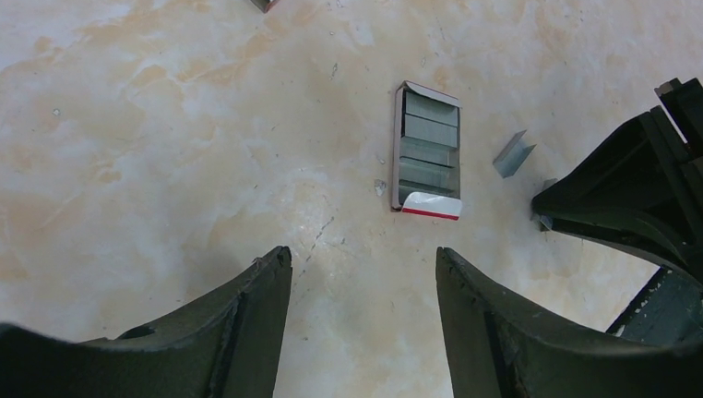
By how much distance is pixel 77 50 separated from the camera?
156mm

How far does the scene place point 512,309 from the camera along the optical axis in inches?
3.43

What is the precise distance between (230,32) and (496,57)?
0.177 metres

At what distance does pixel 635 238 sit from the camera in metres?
0.205

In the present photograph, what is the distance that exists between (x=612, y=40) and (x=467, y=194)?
0.238 m

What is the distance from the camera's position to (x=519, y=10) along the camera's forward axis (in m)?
0.289

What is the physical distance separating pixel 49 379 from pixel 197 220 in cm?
13.1

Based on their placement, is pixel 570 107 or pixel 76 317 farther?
pixel 570 107

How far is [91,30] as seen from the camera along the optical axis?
0.524 ft

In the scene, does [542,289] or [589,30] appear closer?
[542,289]

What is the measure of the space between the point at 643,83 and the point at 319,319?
37.2 cm

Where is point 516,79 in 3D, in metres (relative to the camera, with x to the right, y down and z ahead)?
(0.115, -0.083, 0.274)

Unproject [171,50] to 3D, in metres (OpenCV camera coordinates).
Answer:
(-0.077, -0.063, 0.172)

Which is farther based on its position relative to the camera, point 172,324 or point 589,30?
point 589,30

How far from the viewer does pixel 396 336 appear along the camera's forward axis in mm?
199

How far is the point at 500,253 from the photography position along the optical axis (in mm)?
241

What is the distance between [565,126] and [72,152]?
11.89 inches

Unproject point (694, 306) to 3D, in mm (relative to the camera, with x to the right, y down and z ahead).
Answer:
(298, 93, 333)

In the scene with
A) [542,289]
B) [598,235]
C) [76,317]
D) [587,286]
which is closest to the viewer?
[76,317]

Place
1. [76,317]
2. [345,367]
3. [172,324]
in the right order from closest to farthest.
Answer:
[172,324], [76,317], [345,367]

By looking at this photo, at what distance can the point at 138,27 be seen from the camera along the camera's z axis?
168 millimetres

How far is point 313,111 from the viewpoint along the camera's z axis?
198mm

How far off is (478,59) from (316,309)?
190mm
